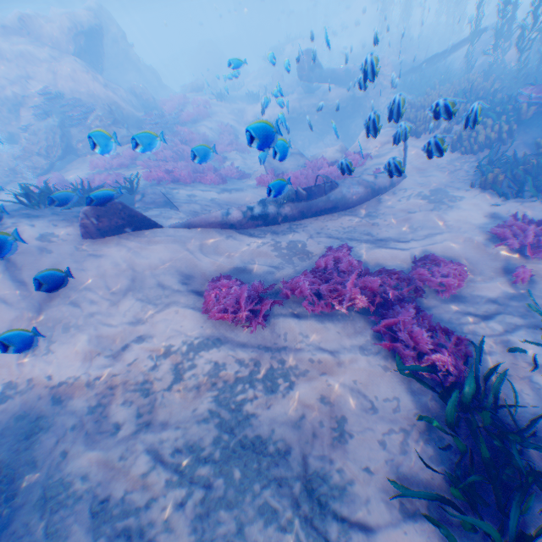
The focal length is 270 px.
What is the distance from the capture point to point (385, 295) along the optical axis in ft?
19.6

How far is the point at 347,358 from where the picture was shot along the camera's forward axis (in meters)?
5.12

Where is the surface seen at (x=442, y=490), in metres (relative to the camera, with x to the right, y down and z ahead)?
(2.30, 2.95, 3.64)

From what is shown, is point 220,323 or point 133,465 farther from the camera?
point 220,323

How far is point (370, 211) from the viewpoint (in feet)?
29.5

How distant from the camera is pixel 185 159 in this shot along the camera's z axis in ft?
48.9

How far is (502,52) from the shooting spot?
14.3 metres

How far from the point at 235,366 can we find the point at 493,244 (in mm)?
6834

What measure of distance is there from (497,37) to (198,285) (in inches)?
729

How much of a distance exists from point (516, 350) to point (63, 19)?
27905 mm

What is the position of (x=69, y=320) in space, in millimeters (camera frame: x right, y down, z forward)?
(-4134, 1018, 5570)

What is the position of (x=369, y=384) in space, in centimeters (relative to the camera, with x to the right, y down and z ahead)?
(173, 200, 476)

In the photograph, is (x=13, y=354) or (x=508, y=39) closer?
(x=13, y=354)

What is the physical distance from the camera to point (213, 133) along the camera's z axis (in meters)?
19.0

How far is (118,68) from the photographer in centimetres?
2569

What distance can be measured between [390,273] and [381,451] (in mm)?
3776

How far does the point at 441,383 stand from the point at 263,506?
3.25 meters

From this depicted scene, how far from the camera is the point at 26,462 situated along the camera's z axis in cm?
406

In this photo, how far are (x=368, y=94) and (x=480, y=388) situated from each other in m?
20.1

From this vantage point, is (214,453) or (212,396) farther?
(212,396)

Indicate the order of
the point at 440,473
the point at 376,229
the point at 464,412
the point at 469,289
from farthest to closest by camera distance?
the point at 376,229, the point at 469,289, the point at 464,412, the point at 440,473

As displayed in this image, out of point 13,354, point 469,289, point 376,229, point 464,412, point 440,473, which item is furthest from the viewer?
point 376,229

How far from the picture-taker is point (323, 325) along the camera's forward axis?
18.5ft
